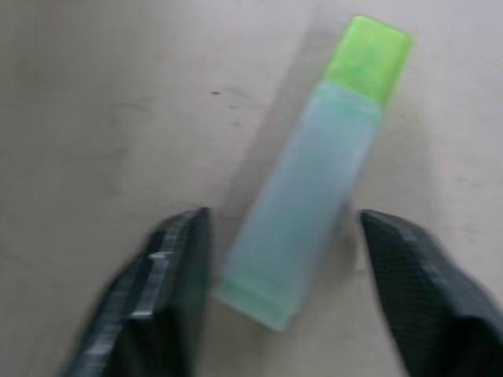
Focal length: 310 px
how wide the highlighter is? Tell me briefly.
In reality, the highlighter is 2.5 cm wide.
